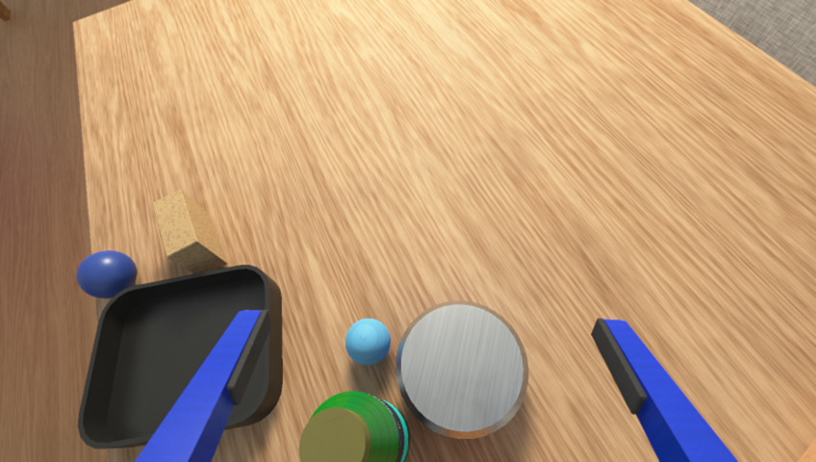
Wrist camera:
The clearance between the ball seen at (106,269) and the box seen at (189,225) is 0.04 m.
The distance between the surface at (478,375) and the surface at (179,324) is 0.24 m.
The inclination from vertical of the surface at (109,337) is 0°.
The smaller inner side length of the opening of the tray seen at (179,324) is 0.11 m.
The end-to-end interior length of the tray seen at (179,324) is 0.13 m.
